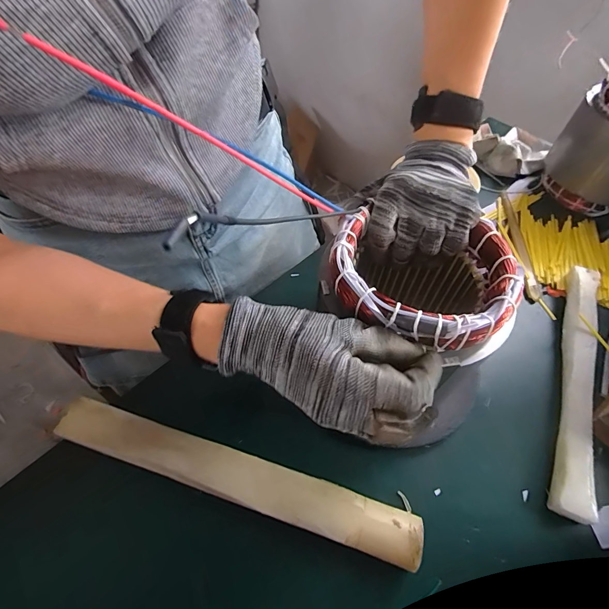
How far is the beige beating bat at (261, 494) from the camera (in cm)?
31.7
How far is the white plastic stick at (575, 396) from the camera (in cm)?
38.5
